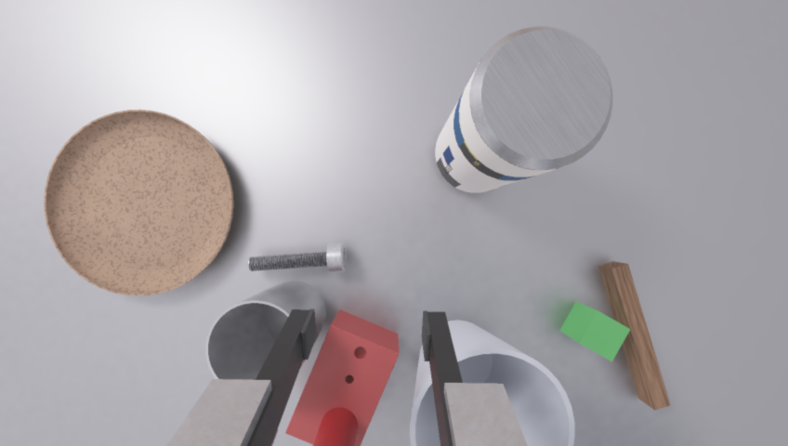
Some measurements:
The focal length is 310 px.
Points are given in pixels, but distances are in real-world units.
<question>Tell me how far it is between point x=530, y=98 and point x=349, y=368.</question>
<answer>approx. 20.1 cm</answer>
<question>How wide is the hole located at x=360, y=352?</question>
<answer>approx. 0.9 cm</answer>
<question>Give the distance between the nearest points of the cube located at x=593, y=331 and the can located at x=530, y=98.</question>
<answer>approx. 11.8 cm</answer>
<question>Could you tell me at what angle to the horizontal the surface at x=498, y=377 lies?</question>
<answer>approx. 81°</answer>
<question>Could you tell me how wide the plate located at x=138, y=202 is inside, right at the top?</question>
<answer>approx. 14.2 cm</answer>
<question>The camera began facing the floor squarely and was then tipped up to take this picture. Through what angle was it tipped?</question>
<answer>approx. 1°</answer>
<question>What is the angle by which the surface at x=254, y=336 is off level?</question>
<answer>approx. 88°</answer>
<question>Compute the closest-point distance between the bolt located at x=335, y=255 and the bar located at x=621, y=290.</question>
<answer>approx. 21.0 cm</answer>
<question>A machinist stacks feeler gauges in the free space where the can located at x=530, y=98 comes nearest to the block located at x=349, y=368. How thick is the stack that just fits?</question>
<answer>approx. 13.0 cm</answer>
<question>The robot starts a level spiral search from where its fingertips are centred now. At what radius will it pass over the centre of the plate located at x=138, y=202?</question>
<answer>approx. 19.6 cm</answer>
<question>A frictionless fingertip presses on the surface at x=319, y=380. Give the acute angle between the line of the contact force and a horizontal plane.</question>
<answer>approx. 90°</answer>
